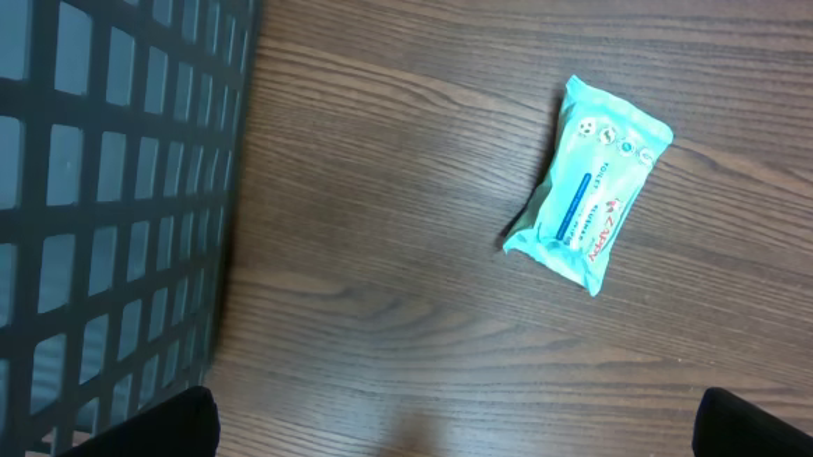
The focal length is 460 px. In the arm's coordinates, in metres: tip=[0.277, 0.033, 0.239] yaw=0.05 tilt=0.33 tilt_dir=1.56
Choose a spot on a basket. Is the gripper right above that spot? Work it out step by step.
Basket: at (113, 210)
Going straight down, the gripper lands at: (441, 255)
Gap right in the picture ≈ -0.130 m
Gap up in the picture ≈ 0.038 m
Picture right, in the arm's axes = (cos(yaw), sin(yaw)) = (cos(0.05), sin(0.05)) = (0.999, 0.050)
Picture up, in the arm's axes = (-sin(yaw), cos(yaw)) = (-0.050, 0.999)
Move = gap right × picture right + gap up × picture up = -0.130 × (0.999, 0.050) + 0.038 × (-0.050, 0.999) = (-0.132, 0.031) m
Target = tip + move = (0.277, 0.033) + (-0.132, 0.031) = (0.145, 0.064) m
Length of the move = √((-0.132)² + 0.031²) = 0.136 m
Lined up (within 0.02 m)? 0.136 ≥ 0.02, so no
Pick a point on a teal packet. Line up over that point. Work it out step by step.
Teal packet: at (587, 185)
Going straight down, the gripper lands at: (441, 255)
Gap right in the picture ≈ 0.097 m
Gap up in the picture ≈ 0.053 m
Picture right, in the arm's axes = (cos(yaw), sin(yaw)) = (cos(0.05), sin(0.05)) = (0.999, 0.050)
Picture up, in the arm's axes = (-sin(yaw), cos(yaw)) = (-0.050, 0.999)
Move = gap right × picture right + gap up × picture up = 0.097 × (0.999, 0.050) + 0.053 × (-0.050, 0.999) = (0.094, 0.058) m
Target = tip + move = (0.277, 0.033) + (0.094, 0.058) = (0.371, 0.091) m
Length of the move = √(0.094² + 0.058²) = 0.110 m
Lined up to begin with (within 0.02 m)? 0.110 ≥ 0.02, so no
